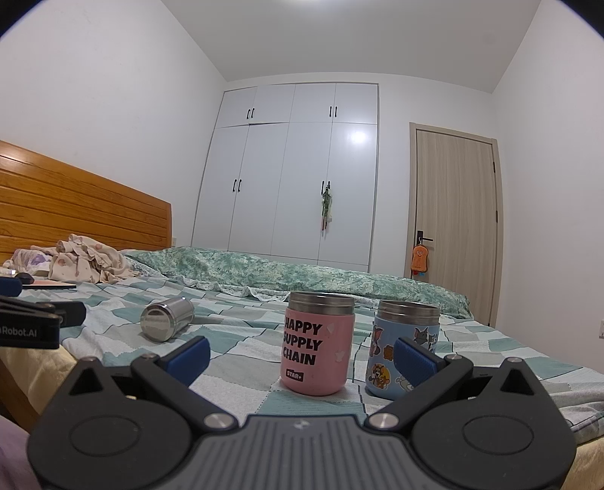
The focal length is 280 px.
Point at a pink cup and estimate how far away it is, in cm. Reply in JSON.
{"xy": [319, 320], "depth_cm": 29.2}
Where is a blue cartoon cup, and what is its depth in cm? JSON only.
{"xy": [397, 319], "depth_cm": 29.7}
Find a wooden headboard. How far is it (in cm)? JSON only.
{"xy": [93, 206], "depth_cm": 136.6}
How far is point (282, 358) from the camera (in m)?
0.313
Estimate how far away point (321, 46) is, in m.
2.099
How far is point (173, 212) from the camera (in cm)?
233.9
